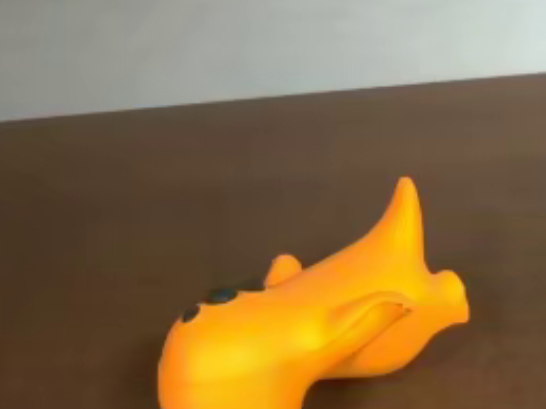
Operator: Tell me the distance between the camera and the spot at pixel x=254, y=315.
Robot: 0.282 m
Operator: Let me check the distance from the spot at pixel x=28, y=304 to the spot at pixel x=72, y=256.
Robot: 0.049 m
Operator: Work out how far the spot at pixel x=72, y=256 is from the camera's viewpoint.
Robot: 0.468 m
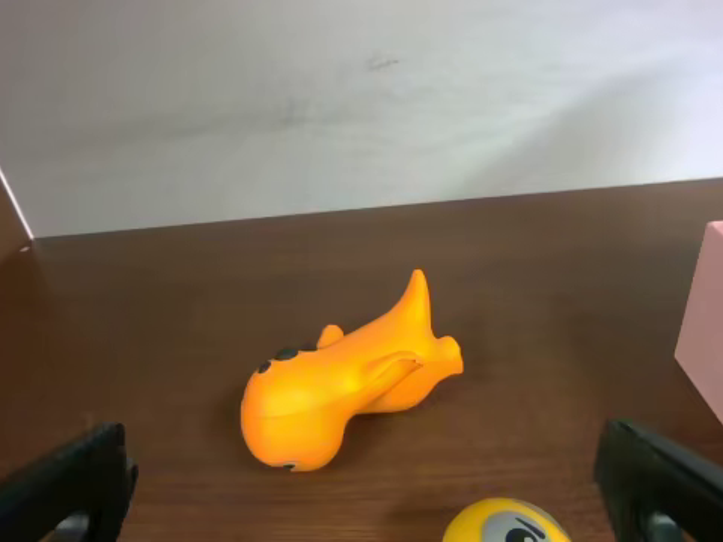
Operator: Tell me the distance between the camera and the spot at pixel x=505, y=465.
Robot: 0.279 m
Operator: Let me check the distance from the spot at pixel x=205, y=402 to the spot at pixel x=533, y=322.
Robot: 0.259 m
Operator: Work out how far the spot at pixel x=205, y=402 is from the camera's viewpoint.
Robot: 0.358 m
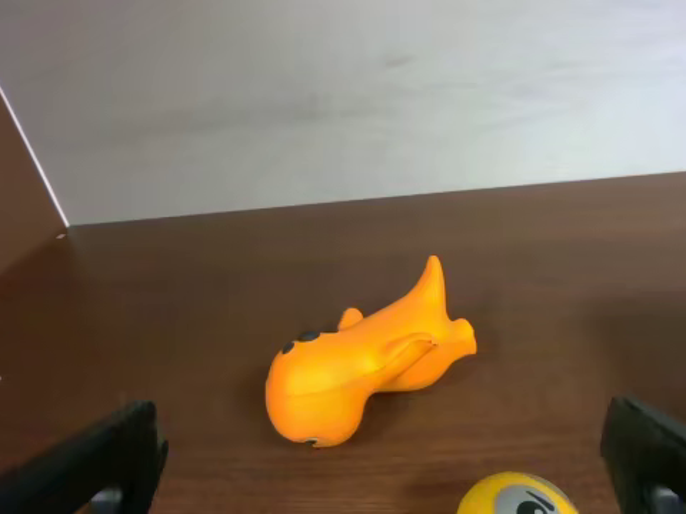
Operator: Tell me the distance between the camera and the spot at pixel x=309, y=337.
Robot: 0.288 m
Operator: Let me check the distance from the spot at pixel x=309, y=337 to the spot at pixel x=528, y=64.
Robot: 0.428 m
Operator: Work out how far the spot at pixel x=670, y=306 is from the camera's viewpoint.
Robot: 0.343 m
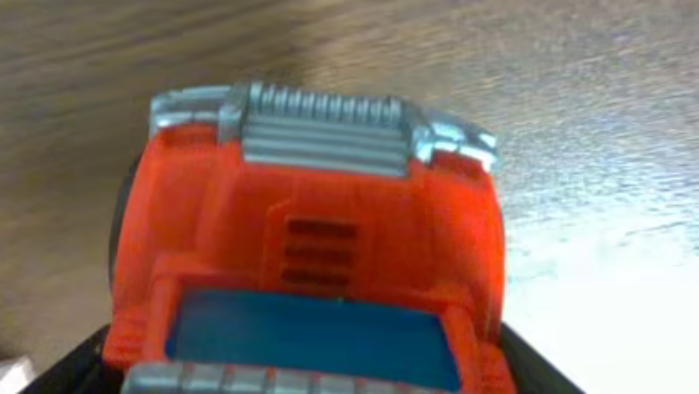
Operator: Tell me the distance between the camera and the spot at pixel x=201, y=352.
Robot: 0.067 m
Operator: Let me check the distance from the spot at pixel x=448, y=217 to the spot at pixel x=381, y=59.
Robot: 0.080 m
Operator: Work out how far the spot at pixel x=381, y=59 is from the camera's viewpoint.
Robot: 0.148 m
